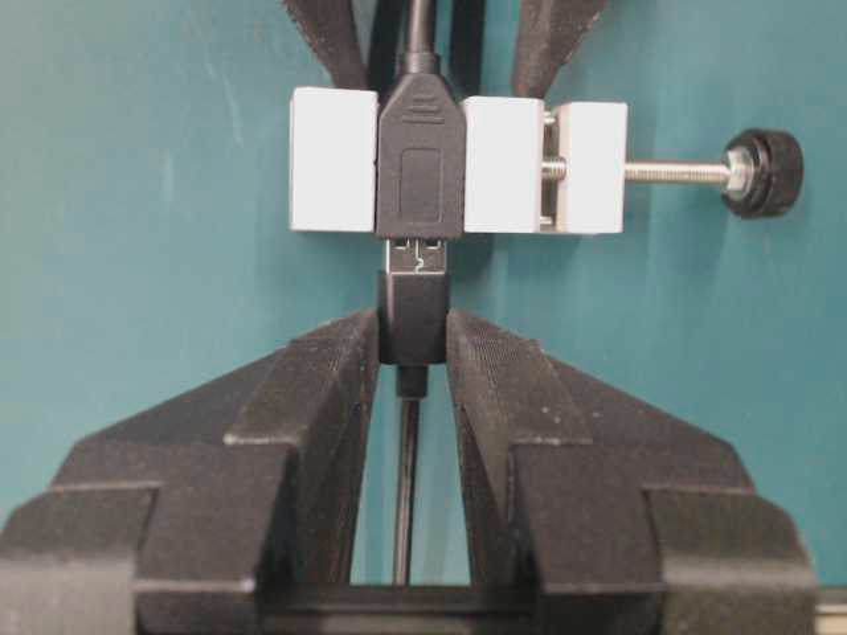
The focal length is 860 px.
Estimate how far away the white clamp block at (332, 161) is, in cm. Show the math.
Real size ~ 2.7 cm
Edge pixels: (331, 230), (334, 88)
Apparent size = sqrt((334 - 331)**2 + (230 - 88)**2) = 142 px
Distance from the camera = focal length * real size / apparent size = 860 * 2.7 / 142 = 16.4 cm
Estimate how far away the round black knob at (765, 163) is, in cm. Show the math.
Real size ~ 1.7 cm
Edge pixels: (762, 215), (767, 130)
Apparent size = sqrt((767 - 762)**2 + (215 - 130)**2) = 85 px
Distance from the camera = focal length * real size / apparent size = 860 * 1.7 / 85 = 17.2 cm
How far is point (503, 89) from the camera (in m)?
0.176
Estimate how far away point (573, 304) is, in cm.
18.8
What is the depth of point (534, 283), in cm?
18.5
